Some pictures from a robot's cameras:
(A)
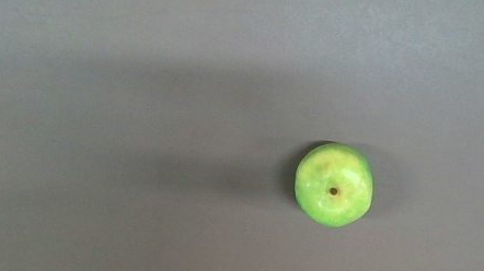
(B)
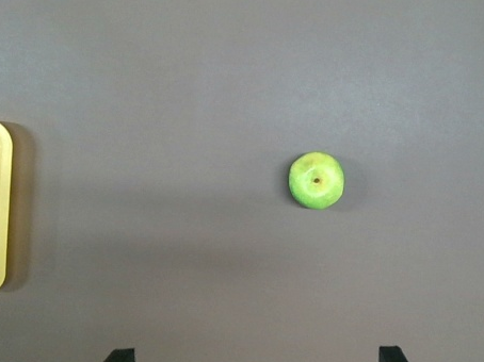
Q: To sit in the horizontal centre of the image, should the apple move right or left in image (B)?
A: left
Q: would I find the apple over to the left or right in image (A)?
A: right
